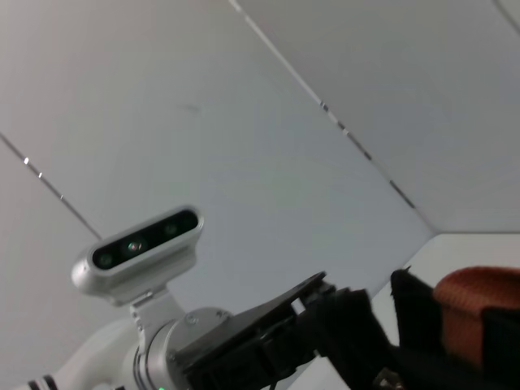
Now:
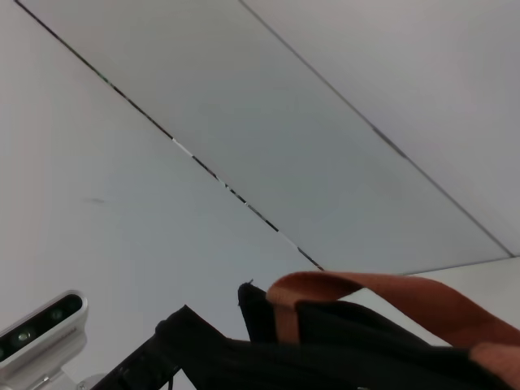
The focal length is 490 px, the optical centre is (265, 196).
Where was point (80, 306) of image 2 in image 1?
[196, 225]
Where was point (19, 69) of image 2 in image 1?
out of view
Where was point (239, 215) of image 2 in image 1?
[341, 150]
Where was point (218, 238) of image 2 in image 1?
[316, 171]
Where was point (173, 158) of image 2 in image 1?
[281, 77]
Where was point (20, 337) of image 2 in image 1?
[131, 246]
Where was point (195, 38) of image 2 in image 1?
out of view
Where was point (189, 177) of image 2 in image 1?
[295, 101]
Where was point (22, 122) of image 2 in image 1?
[135, 18]
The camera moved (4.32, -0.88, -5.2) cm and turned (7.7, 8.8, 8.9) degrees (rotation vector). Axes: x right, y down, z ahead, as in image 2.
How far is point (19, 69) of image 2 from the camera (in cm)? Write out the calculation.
In image 1: out of view, so can't triangulate
Estimated depth ~ 81.1 cm
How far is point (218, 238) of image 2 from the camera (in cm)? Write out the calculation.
In image 1: (316, 171)
Lens distortion: small
Without the rotation = (316, 171) rotated by (-7.7, -8.8, -8.9) degrees = (241, 235)
Disparity in x = 241 - 218 = 23 px
Pixels from centre = 241 - 265 = -24 px
Depth = (focal length * move right - pixels from centre * move ahead) / disparity = (490 * 4.32 - (-24) * (-5.2)) / 23 = (2116.8 - 124.8) / 23 = 1992 / 23 = 86.6 cm
